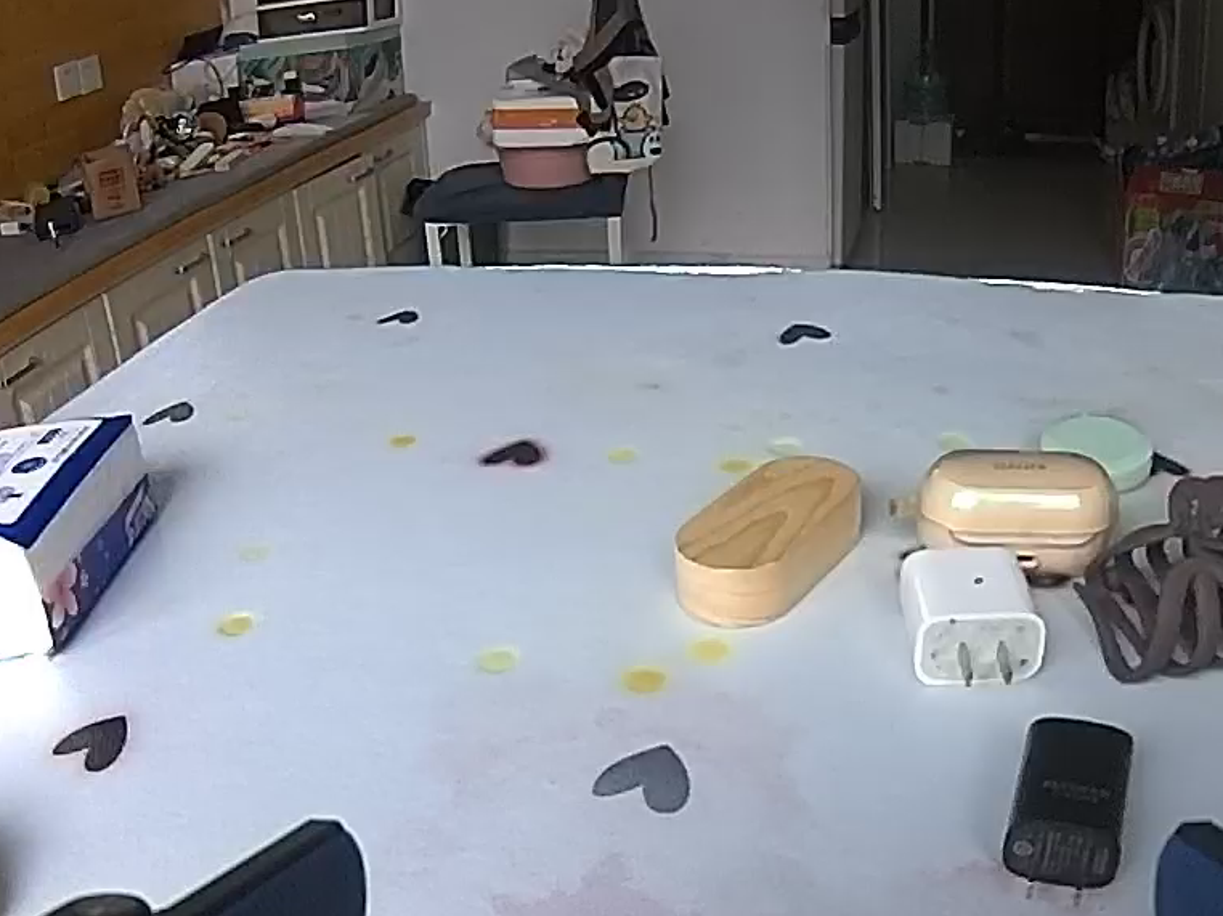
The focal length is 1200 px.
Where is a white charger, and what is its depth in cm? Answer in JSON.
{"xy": [970, 613], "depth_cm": 37.2}
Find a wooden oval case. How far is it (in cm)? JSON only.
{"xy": [767, 538], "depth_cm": 42.2}
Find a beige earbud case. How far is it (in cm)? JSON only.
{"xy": [1021, 496], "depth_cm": 42.0}
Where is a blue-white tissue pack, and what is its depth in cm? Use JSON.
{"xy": [8, 533], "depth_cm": 37.4}
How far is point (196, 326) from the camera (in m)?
0.713
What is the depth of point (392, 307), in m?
0.724
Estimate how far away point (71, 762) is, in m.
0.345
